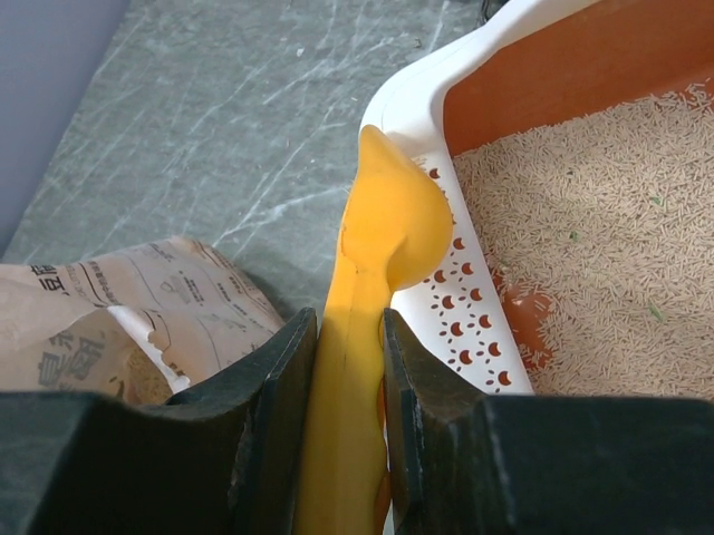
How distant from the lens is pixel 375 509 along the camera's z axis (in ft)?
0.35

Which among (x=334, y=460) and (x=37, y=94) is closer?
(x=334, y=460)

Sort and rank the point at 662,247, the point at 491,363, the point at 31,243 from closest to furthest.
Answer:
the point at 491,363
the point at 662,247
the point at 31,243

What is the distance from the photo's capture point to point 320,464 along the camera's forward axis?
10.9cm

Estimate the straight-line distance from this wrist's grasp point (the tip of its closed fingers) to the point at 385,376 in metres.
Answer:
0.03

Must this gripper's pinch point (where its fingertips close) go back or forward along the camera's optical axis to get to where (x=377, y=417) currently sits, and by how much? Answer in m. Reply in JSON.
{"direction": "back", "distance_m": 0.030}

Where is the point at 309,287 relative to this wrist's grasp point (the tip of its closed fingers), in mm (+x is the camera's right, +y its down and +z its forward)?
(-47, 2, 262)

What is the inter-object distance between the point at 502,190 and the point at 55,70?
25.05 inches

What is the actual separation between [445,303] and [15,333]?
0.23 meters

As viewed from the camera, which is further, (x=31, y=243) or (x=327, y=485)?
(x=31, y=243)

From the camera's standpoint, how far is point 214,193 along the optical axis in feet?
1.57

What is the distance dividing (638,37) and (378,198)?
0.732ft

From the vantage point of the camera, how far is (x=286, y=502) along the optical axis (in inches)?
3.63

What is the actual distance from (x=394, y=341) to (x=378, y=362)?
0.02m

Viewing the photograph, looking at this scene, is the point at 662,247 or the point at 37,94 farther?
the point at 37,94

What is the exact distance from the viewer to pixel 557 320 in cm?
32.7

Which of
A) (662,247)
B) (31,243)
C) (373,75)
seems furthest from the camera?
(31,243)

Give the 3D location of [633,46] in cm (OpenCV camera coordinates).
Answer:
(17.2, -14.1, 27.8)

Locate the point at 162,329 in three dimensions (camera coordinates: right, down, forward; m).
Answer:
(-0.116, 0.036, 0.248)

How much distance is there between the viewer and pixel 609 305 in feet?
1.03

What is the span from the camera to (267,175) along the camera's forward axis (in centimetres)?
45.8

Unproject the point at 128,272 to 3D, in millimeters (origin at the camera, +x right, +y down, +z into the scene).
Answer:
(-162, 5, 297)

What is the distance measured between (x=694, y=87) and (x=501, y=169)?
0.15 metres

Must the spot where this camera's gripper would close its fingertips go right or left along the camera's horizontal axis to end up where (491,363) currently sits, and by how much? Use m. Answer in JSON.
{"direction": "right", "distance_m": 0.073}

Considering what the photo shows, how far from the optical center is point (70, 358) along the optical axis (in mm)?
251

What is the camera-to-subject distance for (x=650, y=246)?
30.2cm

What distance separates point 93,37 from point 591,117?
67.7cm
